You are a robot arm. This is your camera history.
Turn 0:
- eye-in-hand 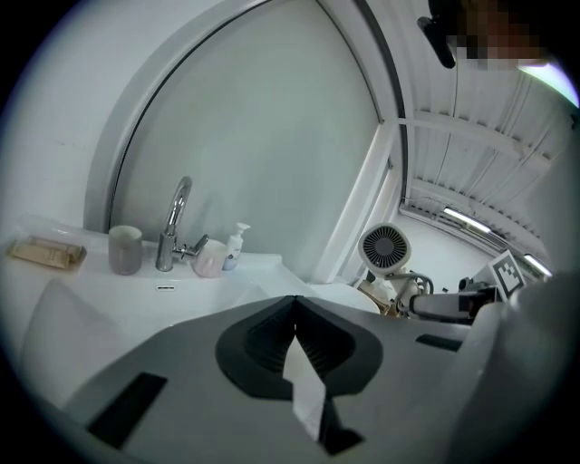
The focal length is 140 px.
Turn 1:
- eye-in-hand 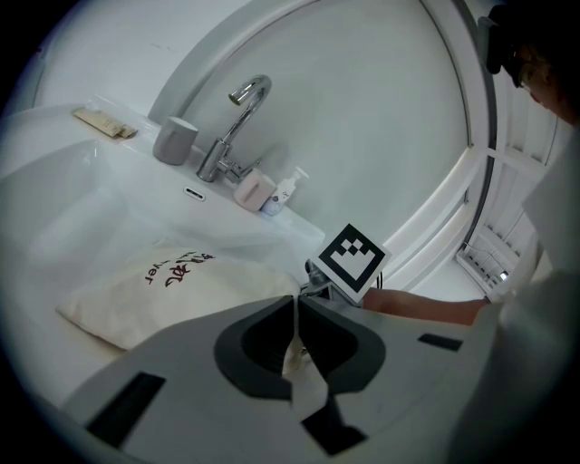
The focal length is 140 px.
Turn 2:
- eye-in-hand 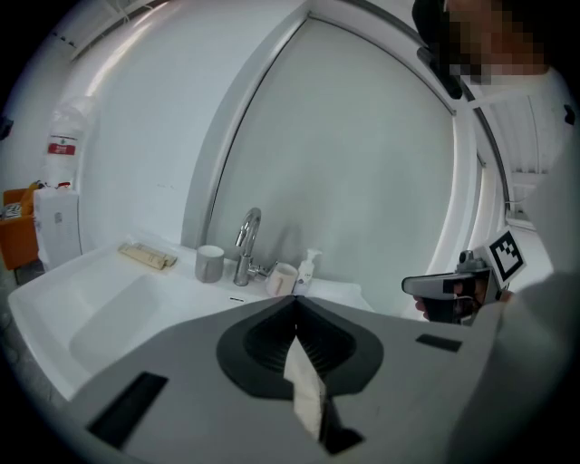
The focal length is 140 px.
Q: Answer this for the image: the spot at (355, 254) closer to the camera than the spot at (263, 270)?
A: No.
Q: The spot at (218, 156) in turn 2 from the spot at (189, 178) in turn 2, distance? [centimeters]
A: approx 18.3 centimetres
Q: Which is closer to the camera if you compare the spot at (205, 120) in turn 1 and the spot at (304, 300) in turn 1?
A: Closer: the spot at (304, 300) in turn 1
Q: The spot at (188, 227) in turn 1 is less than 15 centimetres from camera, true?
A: No.
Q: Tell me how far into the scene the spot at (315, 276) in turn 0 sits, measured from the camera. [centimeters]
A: About 143.5 centimetres.
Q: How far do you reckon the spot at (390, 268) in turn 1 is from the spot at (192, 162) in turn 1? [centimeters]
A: It comes to 151.6 centimetres.
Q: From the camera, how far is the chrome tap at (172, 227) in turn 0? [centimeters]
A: Roughly 27.0 centimetres from the viewpoint.
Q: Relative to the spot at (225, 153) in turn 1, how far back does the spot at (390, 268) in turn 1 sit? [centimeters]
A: 81.2 centimetres, approximately.
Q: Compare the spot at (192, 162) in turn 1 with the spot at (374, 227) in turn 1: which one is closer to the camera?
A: The spot at (192, 162) in turn 1 is in front.
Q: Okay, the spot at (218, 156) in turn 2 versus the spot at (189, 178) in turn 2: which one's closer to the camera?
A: The spot at (189, 178) in turn 2 is in front.
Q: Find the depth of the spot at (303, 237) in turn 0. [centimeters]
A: Its depth is about 104.4 centimetres.
